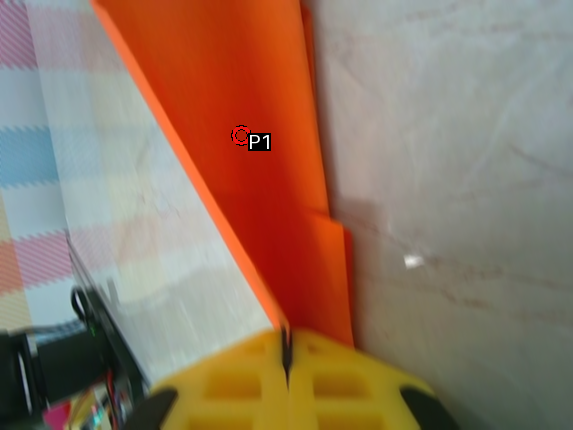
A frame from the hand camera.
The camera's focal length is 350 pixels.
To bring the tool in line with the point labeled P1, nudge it left.
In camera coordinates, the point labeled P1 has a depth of 8.8 cm.
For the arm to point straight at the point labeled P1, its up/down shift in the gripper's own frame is 5.2 cm up.
